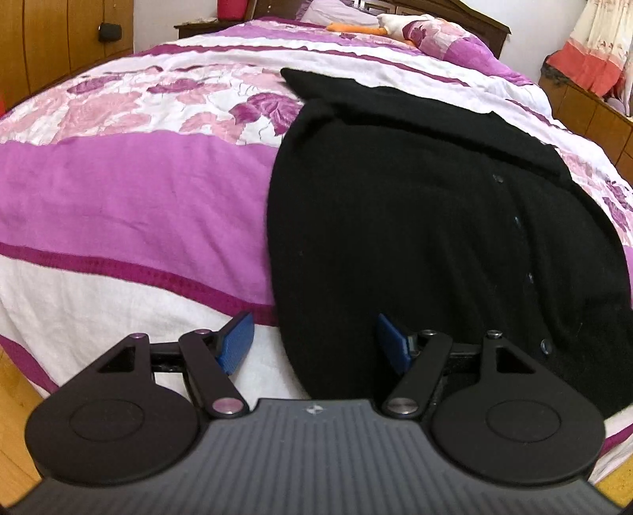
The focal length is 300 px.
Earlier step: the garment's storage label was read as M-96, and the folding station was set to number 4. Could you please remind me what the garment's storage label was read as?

The garment's storage label was read as M-96.

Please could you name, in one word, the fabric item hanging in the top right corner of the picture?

Curtain

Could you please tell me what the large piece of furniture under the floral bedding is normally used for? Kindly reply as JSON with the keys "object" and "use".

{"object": "bed", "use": "sleeping and resting"}

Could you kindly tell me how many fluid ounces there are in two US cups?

16 US fluid ounces

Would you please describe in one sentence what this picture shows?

A black buttoned garment lies spread out on a bed with white, purple and pink floral bedding, with a dark two-fingered gripper in the foreground and wooden furniture around the room.

How far apart, point to point, are the point near [380, 28] and the black buttoned garment near [415, 206], in cm?

I'd say 166.3cm.

